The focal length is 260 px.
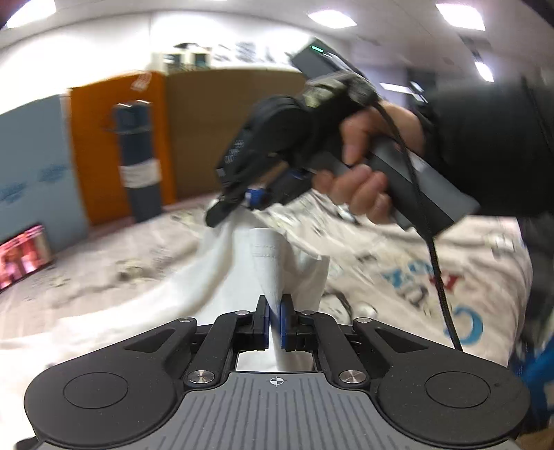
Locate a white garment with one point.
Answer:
[222,277]

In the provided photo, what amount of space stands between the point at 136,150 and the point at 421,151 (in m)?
0.39

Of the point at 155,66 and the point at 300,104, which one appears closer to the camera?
the point at 300,104

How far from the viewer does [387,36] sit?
400.1cm

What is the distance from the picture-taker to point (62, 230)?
1.106 ft

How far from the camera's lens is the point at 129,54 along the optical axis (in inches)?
114.70

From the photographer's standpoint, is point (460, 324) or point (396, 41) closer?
point (460, 324)

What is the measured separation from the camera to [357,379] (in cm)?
6.0

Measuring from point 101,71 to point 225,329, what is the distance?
15.580 feet

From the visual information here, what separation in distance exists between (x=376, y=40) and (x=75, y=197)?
669.1 centimetres

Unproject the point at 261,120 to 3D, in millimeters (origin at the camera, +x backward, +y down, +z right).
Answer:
(-148, -72, -10)

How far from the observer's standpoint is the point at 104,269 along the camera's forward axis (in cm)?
27.8

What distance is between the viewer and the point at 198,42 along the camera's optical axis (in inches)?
134.89

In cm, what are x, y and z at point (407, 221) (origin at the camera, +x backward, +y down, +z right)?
(-16.8, -1.3, 9.0)

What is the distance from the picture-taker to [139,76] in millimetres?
352

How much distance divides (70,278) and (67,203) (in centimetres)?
15.9

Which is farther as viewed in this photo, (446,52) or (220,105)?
(446,52)

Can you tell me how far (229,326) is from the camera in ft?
0.30
